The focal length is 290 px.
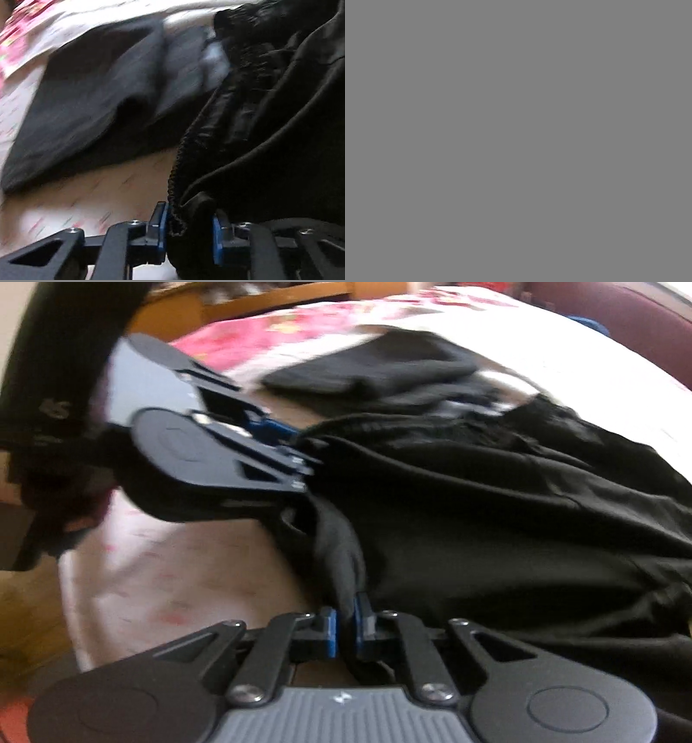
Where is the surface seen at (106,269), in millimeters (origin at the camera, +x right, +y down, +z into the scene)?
(-19, 36, 72)

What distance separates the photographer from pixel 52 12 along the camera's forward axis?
71.7 cm

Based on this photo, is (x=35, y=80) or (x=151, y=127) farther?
(x=35, y=80)

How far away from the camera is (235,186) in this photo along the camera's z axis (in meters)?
0.15

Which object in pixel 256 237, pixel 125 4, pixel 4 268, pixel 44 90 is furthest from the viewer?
pixel 125 4

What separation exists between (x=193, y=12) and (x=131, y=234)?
1.239 ft

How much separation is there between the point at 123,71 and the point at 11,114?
0.711ft

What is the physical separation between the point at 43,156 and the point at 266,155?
0.21 meters

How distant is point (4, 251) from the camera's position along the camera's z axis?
0.744 feet

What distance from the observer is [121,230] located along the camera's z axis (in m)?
0.10

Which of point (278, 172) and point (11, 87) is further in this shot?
point (11, 87)

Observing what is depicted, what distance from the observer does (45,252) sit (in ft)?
0.26

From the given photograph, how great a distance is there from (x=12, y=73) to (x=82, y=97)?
0.893 ft

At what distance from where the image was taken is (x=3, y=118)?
376 mm

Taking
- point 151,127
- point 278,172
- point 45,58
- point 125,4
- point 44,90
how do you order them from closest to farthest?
point 278,172
point 151,127
point 44,90
point 45,58
point 125,4

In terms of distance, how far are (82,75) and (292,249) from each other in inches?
11.89

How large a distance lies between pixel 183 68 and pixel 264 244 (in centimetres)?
19.8

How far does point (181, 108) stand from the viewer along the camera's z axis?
0.759 feet

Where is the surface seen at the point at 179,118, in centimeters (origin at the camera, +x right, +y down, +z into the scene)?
(0.5, -1.8, 23.7)

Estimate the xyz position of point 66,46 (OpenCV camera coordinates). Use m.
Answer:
(-0.149, -0.129, 0.370)

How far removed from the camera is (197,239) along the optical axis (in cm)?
13.0

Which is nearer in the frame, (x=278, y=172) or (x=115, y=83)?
(x=278, y=172)

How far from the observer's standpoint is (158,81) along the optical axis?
0.25 m
